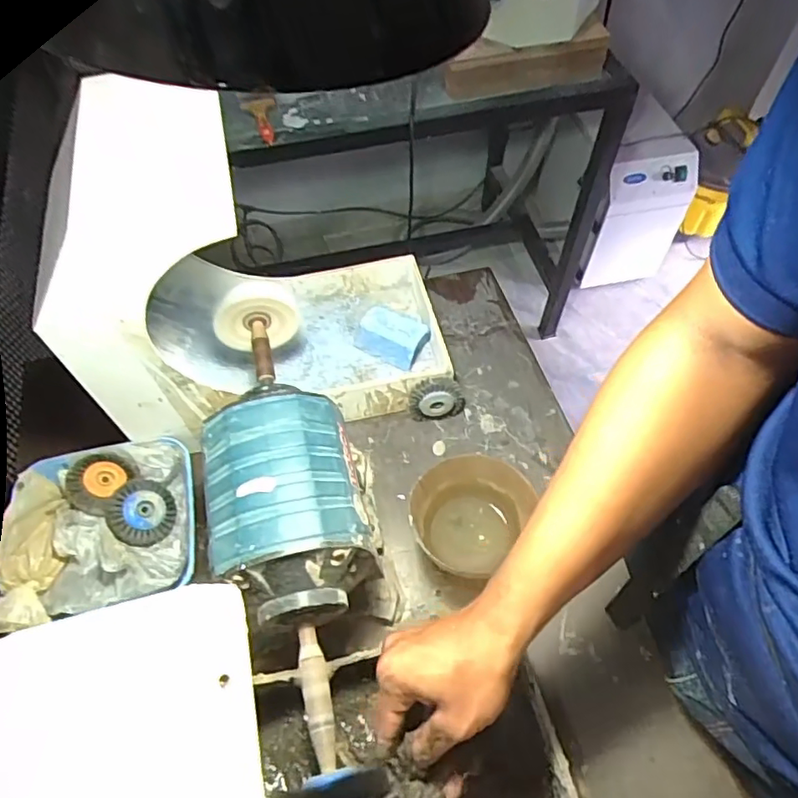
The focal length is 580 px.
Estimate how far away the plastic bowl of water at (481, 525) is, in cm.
59.6
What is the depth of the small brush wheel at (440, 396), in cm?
68.5
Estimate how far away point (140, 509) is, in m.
0.58
